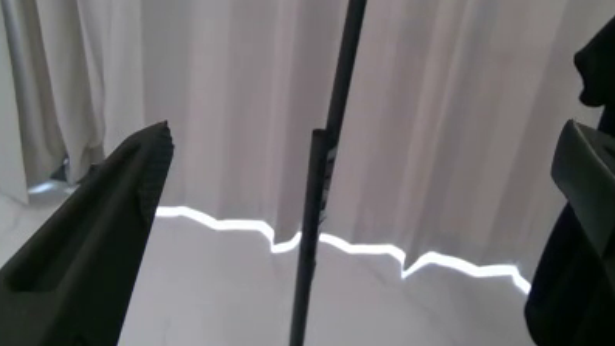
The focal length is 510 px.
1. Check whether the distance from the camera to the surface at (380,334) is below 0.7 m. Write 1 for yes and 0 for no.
0
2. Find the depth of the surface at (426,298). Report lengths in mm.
1498 mm.
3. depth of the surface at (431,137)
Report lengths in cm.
145.7 cm.
